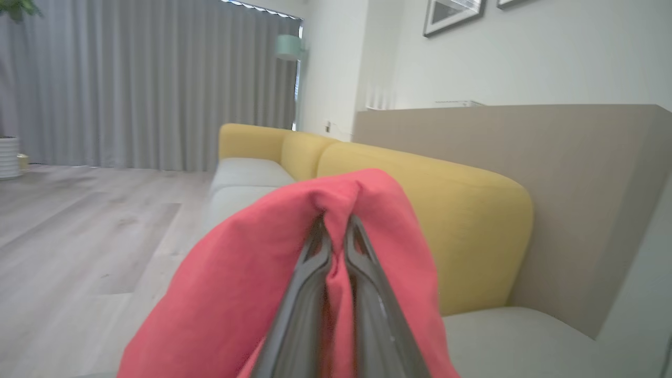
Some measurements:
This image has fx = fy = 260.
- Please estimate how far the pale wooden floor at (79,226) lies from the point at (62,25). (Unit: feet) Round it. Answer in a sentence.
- Measured point to point, the pale wooden floor at (79,226) and the point at (62,25) are 8 ft apart.
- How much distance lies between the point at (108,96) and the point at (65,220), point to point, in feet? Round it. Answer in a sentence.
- In the real scene, the point at (108,96) and the point at (65,220) are separated by 7 ft, point to point.
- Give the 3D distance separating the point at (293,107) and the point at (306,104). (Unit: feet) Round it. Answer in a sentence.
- Taking depth into account, the point at (293,107) and the point at (306,104) are 2 ft apart.
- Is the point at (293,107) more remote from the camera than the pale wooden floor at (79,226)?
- yes
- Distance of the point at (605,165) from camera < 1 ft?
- no
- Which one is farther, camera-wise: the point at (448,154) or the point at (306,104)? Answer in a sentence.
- From the camera's viewpoint, the farther of the point at (448,154) and the point at (306,104) is the point at (306,104).
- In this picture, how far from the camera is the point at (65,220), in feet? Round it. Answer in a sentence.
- Looking through the camera, the point at (65,220) is about 5 ft away.
